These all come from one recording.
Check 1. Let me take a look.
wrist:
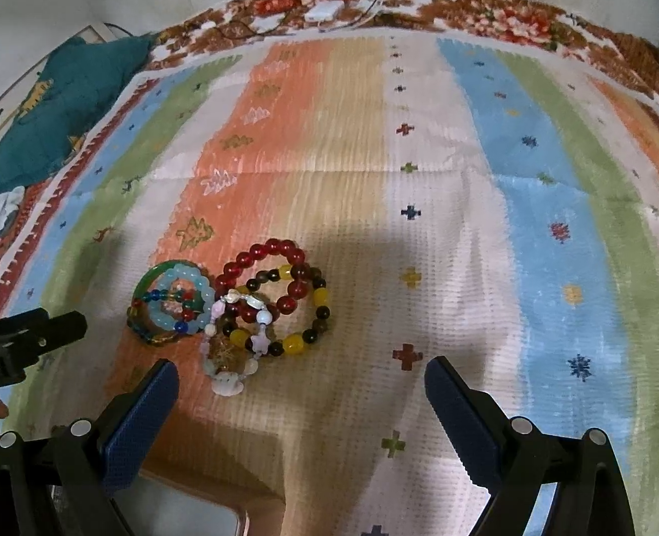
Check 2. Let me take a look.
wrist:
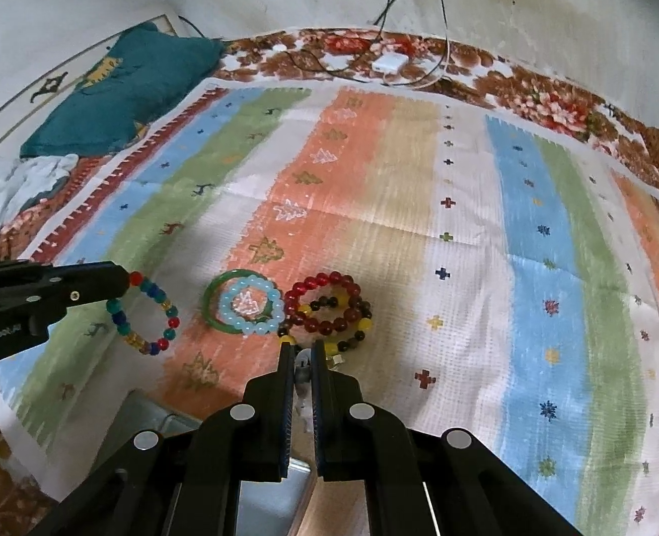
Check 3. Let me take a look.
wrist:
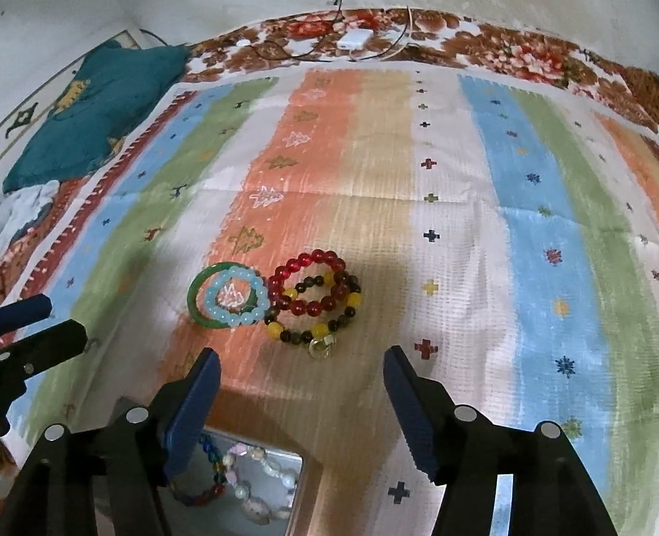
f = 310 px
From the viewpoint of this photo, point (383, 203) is 331 mm away.
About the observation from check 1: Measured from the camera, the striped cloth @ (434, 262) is 218 mm away.
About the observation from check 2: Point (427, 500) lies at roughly 47 mm from the camera.
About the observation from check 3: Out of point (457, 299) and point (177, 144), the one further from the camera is point (177, 144).
